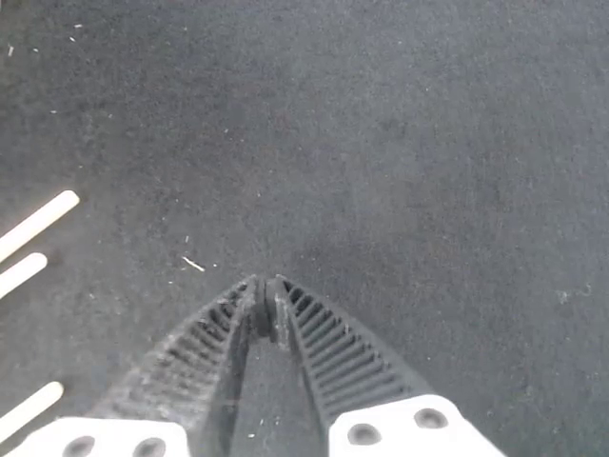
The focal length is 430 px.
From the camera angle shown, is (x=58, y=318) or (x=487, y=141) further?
(x=487, y=141)

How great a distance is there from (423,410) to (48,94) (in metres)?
0.152

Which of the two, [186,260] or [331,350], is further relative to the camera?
[186,260]

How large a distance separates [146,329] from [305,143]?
85mm

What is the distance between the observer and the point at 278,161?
15.6 cm

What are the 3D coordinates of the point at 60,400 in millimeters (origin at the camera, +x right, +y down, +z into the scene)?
(-74, 55, 135)

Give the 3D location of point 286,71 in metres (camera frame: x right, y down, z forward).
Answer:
(-0.005, -0.057, 0.163)

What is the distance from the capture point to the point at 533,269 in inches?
6.43

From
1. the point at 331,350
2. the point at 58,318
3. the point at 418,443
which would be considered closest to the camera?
the point at 418,443

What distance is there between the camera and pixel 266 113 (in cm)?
15.9

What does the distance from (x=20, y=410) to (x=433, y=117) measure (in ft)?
0.567

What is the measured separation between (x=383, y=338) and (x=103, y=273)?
0.321 ft

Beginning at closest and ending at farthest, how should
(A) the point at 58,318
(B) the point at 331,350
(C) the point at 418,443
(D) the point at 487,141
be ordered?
(C) the point at 418,443 < (B) the point at 331,350 < (A) the point at 58,318 < (D) the point at 487,141

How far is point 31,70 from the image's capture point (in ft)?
0.494

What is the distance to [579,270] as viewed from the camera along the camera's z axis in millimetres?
166

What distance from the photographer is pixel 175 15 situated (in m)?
0.161

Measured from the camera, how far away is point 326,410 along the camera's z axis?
0.085 metres

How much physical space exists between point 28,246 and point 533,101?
0.634 feet

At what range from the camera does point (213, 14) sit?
0.163 metres

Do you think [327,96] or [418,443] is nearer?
[418,443]

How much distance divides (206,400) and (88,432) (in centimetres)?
2.1

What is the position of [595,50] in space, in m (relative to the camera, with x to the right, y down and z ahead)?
(0.125, -0.073, 0.182)

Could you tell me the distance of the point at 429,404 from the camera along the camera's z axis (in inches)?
3.26
